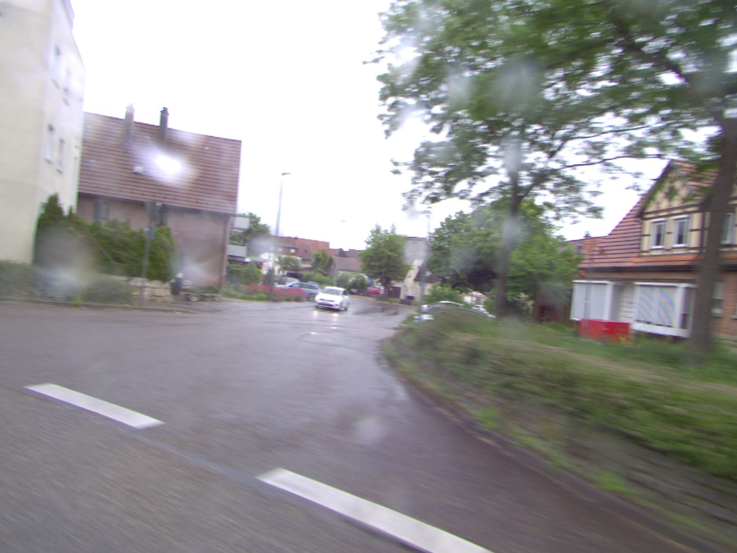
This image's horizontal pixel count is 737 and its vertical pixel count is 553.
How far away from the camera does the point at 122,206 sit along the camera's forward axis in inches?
1095

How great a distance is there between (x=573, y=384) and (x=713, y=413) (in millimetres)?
1377

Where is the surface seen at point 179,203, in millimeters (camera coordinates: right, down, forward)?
(-11817, -4386, 28647)

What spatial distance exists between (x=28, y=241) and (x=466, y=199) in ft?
48.4

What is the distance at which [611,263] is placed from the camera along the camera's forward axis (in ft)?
83.6

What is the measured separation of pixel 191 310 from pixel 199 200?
1387 cm

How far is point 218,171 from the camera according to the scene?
103 feet

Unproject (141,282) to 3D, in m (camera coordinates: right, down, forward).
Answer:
(-8.78, 0.25, 17.67)

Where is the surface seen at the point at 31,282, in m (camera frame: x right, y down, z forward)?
(-8.49, 0.16, 11.51)

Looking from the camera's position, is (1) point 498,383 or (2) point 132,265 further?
(2) point 132,265

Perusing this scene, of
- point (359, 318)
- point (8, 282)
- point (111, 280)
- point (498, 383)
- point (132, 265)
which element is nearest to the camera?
point (498, 383)

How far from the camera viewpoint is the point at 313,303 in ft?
119

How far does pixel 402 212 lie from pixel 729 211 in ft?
28.5

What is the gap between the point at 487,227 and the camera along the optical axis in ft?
137

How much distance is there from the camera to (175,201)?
28.7 meters

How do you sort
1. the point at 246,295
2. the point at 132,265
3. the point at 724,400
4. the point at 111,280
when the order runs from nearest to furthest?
the point at 724,400 < the point at 111,280 < the point at 132,265 < the point at 246,295

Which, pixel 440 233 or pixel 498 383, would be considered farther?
pixel 440 233

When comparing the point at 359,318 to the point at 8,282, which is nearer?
the point at 8,282

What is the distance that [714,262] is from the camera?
571 centimetres

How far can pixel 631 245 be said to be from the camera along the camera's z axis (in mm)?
25358

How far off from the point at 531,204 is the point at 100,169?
26.6m

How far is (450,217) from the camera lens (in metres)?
60.0

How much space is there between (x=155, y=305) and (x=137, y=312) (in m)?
3.01
